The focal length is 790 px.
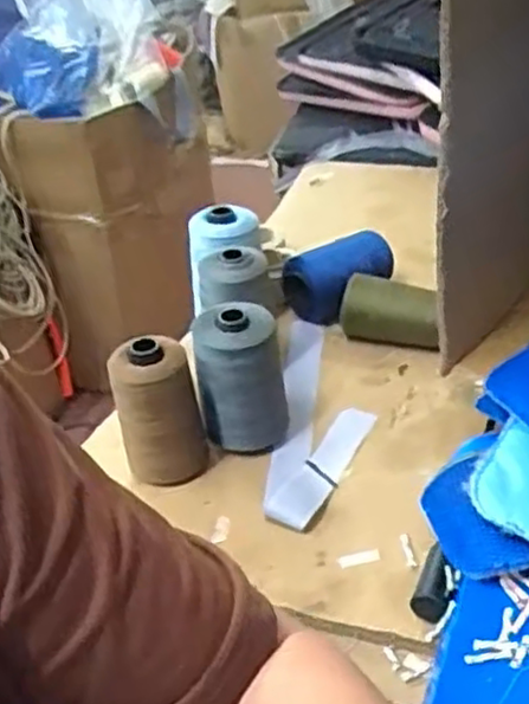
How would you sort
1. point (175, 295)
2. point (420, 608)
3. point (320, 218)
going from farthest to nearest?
point (175, 295) → point (320, 218) → point (420, 608)

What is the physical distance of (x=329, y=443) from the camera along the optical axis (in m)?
0.642

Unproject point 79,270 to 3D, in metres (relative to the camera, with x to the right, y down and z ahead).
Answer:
(-0.412, -0.178, 1.814)

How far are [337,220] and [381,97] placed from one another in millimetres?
247

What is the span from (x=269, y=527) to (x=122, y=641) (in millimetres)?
315

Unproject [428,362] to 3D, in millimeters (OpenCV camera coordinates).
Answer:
(154, 10, 736)

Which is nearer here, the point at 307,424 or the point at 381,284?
the point at 307,424

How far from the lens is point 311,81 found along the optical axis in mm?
1242

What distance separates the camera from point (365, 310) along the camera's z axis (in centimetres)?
75.9

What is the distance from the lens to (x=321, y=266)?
31.49 inches

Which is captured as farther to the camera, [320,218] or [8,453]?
[320,218]

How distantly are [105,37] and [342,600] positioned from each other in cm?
142.5

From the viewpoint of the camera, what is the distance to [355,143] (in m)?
1.185

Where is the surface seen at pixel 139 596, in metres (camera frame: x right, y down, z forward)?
(-0.045, 0.087, 0.274)

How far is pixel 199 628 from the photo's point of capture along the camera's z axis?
0.285m

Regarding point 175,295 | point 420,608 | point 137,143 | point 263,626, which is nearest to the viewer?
point 263,626

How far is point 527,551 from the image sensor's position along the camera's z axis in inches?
18.95

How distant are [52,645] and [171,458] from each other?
35.8cm

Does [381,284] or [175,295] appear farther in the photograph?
[175,295]

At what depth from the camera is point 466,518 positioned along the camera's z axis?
51.1cm

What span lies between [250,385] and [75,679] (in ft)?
1.176

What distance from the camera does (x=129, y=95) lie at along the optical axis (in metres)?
1.596

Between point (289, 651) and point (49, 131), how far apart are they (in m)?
1.347
